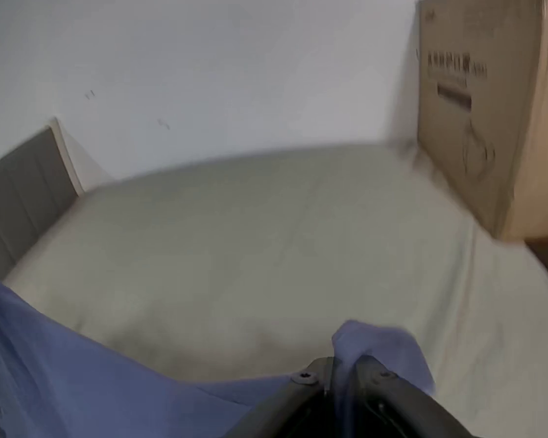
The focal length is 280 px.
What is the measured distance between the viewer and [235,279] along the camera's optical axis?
0.513 m

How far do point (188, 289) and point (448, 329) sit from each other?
1.479 feet

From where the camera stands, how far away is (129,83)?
3.203 feet

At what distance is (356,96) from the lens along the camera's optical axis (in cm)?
82.8

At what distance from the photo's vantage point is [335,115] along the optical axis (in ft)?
2.870

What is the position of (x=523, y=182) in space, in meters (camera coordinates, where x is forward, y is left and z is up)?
(0.316, -0.388, 0.068)

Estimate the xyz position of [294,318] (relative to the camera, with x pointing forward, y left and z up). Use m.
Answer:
(0.394, -0.025, -0.147)

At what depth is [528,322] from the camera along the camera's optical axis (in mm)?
252

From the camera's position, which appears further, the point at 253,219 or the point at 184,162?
the point at 184,162

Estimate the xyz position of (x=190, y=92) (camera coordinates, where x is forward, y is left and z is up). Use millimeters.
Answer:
(948, 326, 454)

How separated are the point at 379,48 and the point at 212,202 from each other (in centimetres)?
71.0

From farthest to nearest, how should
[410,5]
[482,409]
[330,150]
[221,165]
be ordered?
[221,165], [330,150], [410,5], [482,409]

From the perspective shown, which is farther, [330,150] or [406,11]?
[330,150]

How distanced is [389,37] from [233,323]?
886 millimetres

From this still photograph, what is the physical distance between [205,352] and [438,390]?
0.317 metres

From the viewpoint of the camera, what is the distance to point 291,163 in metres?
0.986

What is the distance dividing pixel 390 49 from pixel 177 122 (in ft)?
2.602

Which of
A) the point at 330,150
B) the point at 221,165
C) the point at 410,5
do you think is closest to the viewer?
the point at 410,5

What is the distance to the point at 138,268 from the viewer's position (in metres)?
0.638

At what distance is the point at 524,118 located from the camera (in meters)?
0.288

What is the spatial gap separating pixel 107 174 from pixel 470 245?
4.727 feet

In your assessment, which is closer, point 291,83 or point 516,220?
point 516,220

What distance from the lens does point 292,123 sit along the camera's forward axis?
924mm
